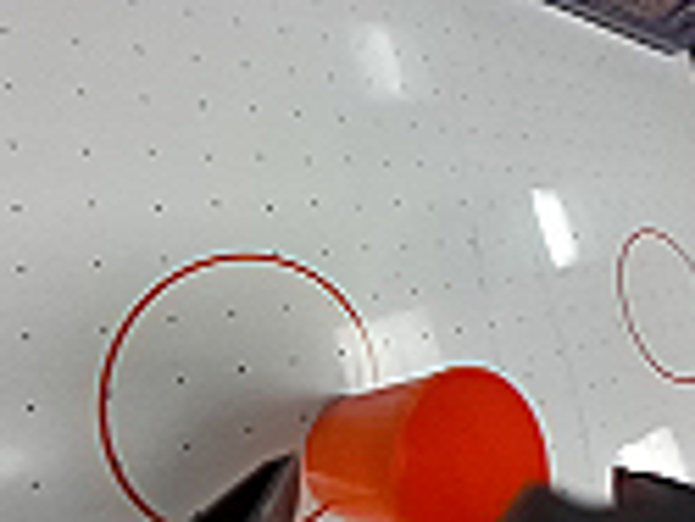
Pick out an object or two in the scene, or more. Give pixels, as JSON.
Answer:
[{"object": "cup", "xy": [425, 447]}]

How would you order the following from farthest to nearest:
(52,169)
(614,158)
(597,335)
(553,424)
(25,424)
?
(614,158) > (597,335) > (553,424) > (52,169) > (25,424)

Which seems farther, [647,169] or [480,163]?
[647,169]

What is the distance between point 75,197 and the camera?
0.217 m

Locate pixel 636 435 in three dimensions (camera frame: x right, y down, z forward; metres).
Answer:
(0.205, 0.124, 0.347)

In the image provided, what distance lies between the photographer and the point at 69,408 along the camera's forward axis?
0.644ft

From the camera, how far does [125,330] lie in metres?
0.212

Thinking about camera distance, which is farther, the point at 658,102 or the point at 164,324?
the point at 658,102

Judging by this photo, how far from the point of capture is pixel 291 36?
292mm

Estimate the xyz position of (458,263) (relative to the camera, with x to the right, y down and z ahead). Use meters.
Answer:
(0.069, 0.002, 0.308)

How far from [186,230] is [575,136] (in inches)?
12.63

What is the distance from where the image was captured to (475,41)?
1.219 feet

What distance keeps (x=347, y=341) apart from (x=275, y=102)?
0.440ft

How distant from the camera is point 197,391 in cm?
21.9

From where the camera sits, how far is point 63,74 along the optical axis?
22.8 centimetres

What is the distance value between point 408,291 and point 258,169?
105mm

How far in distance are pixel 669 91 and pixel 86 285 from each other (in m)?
0.562

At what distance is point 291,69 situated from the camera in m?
0.286
